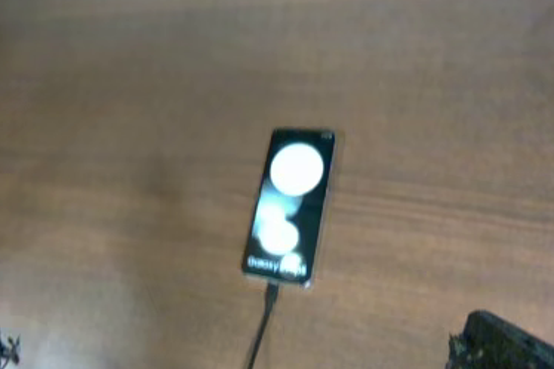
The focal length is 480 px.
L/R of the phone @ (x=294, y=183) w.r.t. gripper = right
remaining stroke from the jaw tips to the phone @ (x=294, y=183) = 37.9 centimetres
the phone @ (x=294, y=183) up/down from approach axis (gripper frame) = 16.8 centimetres down
